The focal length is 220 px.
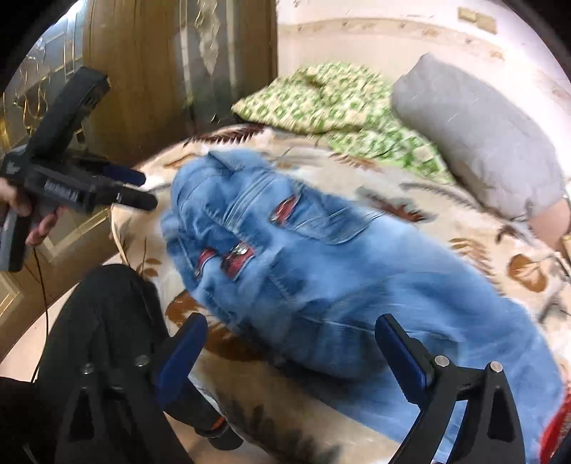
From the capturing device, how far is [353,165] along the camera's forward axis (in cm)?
44.1

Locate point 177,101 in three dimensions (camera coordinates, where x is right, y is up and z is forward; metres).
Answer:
(-0.506, 0.680, 0.729)

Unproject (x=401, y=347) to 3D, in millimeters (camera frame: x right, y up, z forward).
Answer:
(47, -40, 78)

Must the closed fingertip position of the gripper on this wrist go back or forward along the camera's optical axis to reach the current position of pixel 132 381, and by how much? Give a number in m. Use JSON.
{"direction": "back", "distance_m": 0.079}

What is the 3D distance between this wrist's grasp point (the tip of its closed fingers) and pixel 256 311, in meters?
0.049

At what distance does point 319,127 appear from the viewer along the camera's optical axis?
0.503 m

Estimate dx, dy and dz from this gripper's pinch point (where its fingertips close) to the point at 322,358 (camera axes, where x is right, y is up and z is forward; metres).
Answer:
(0.021, -0.037, 0.008)

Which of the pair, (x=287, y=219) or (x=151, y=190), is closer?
(x=287, y=219)

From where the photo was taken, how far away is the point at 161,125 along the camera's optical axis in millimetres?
743

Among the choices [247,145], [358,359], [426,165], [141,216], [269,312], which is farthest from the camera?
[247,145]

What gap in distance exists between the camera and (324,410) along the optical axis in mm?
133

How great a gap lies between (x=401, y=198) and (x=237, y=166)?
290mm

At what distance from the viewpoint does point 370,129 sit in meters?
0.476

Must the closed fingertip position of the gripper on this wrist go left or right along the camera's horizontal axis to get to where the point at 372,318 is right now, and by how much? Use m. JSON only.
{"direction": "right", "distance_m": 0.054}

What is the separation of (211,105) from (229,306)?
1.084 metres

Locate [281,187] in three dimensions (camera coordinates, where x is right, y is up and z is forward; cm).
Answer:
(-0.8, 6.8, 22.8)

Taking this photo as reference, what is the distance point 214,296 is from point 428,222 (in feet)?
1.077

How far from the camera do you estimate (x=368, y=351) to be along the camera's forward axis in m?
0.126

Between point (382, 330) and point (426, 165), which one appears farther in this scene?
point (426, 165)

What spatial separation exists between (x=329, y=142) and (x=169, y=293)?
0.490 meters

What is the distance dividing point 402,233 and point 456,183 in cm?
44.4

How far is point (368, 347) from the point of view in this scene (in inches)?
5.00

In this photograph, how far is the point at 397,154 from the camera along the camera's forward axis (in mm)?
465

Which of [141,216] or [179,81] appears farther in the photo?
[179,81]

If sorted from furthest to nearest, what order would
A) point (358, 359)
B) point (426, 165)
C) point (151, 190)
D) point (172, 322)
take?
point (426, 165)
point (151, 190)
point (172, 322)
point (358, 359)

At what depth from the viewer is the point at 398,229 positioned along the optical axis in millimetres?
189

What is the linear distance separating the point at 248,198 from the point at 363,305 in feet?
0.465
